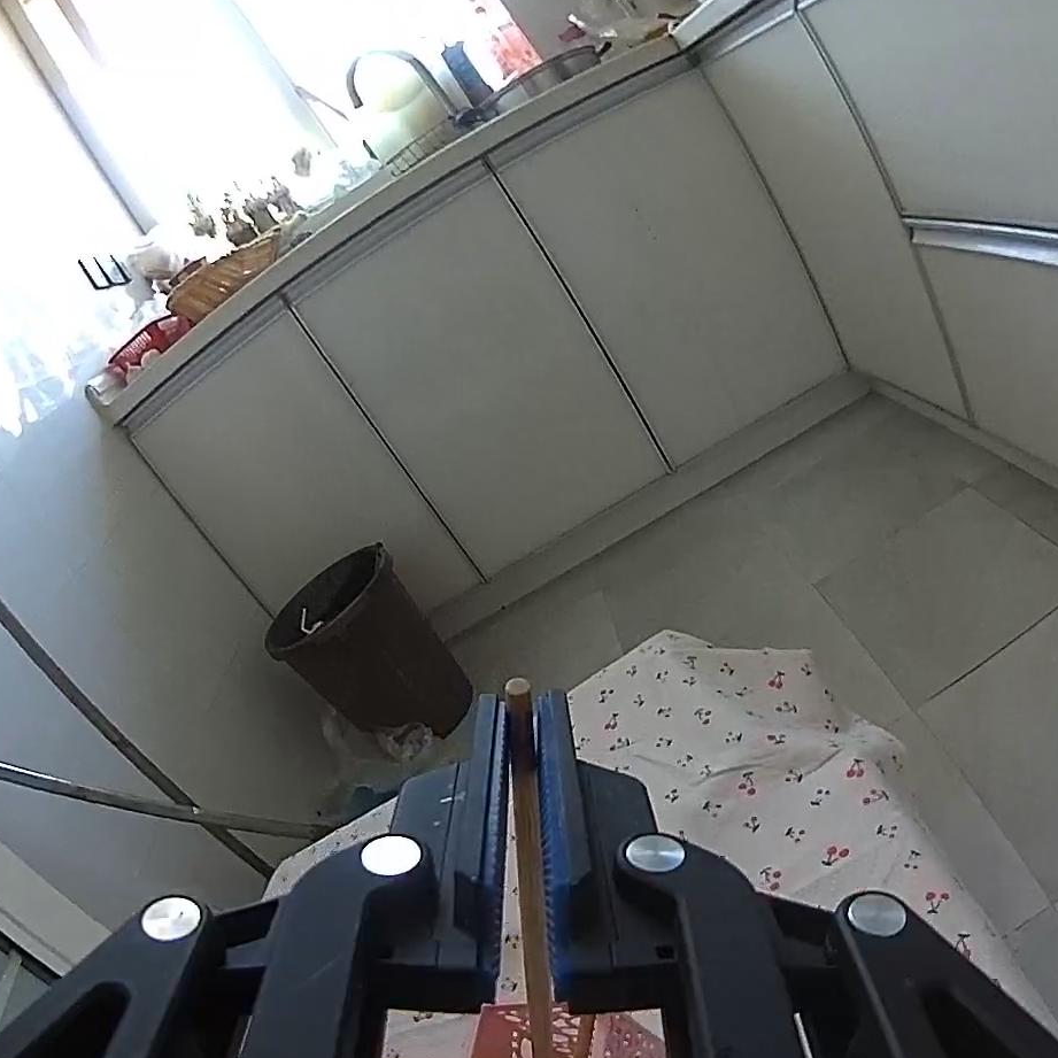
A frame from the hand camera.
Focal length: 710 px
Query: At a 40 centimetres opening, is the dark waste bin located at (354,632) too wide for the gripper fingers? (Y/N)
Result: N
Query: which direction does the dark waste bin located at (354,632) have to move sideways to be centered in the pic?
Result: Right
